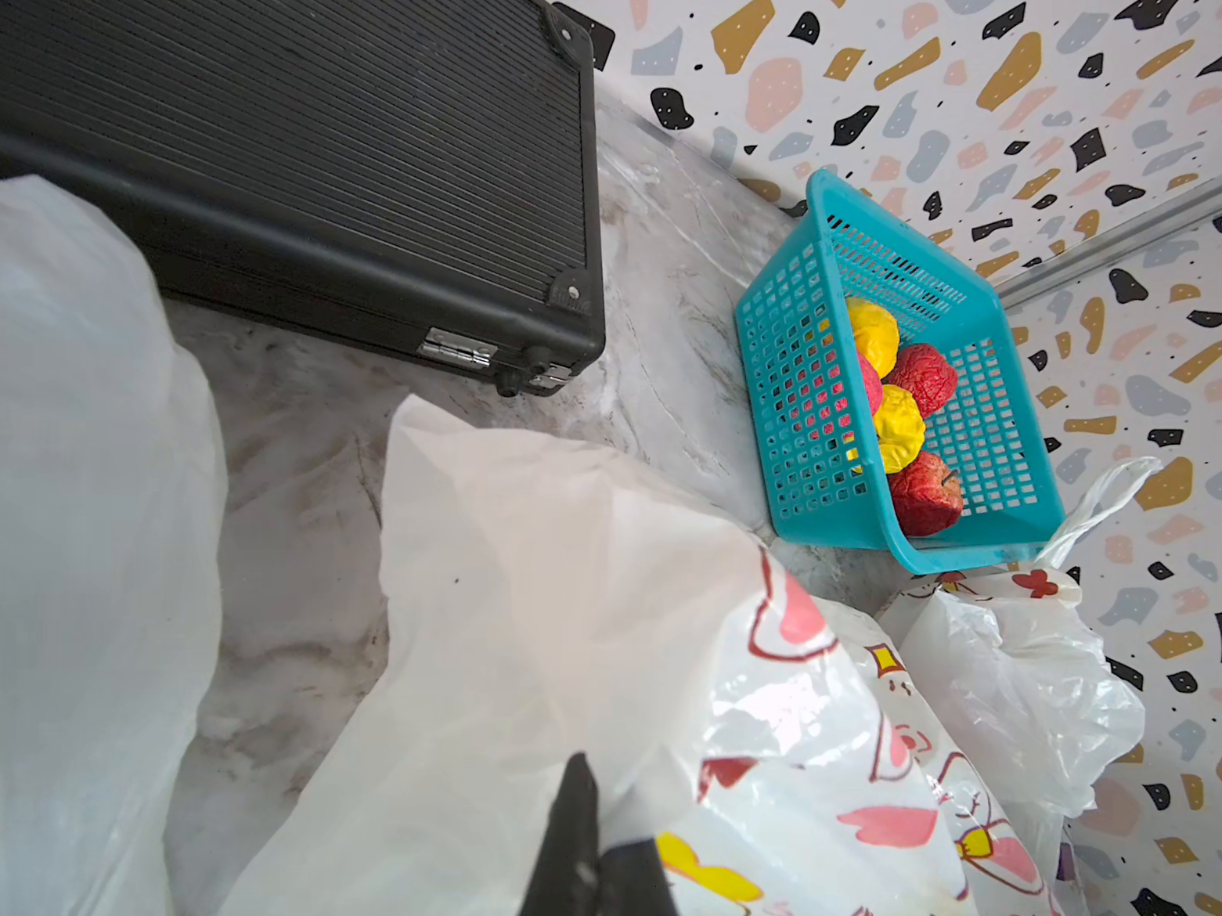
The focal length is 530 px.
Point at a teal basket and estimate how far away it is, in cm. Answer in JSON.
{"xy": [855, 252], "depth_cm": 42.6}
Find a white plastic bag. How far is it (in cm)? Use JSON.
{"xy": [1037, 712], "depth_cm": 32.5}
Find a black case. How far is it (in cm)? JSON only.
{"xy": [338, 157], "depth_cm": 20.2}
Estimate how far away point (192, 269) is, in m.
0.192
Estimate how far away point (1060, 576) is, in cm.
36.2
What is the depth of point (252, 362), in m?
0.222
